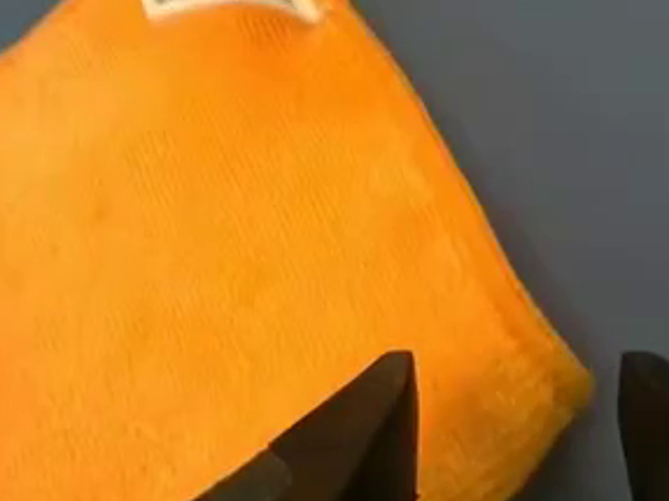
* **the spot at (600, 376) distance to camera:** 123 mm
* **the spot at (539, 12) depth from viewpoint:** 158 mm
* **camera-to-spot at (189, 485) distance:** 136 mm
